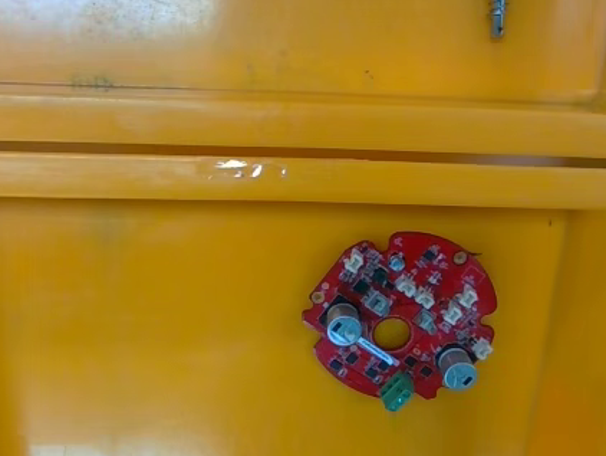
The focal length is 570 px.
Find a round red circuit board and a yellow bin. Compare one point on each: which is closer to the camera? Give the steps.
Round red circuit board: at (441, 295), depth ~ 27.1 cm
Yellow bin: at (165, 122), depth ~ 18.8 cm
Compare the depths: 18.8 < 27.1
Closer to the camera: yellow bin
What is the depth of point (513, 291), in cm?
29.0
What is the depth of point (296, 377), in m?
0.295
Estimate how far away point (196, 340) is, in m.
0.283
